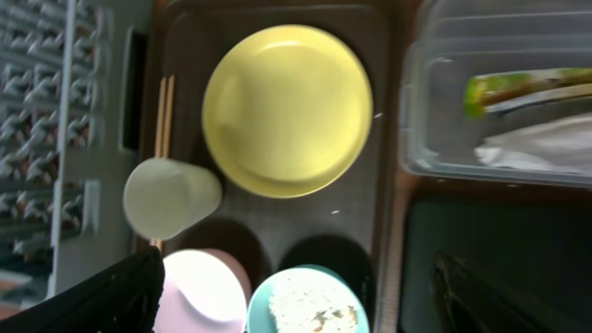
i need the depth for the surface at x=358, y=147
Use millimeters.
307 mm

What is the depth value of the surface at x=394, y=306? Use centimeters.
31.4 cm

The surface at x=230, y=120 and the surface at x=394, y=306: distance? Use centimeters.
27.2 cm

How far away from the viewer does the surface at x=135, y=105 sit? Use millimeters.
371 mm

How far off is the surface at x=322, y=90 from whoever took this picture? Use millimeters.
330 mm

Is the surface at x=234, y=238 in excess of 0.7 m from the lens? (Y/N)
N

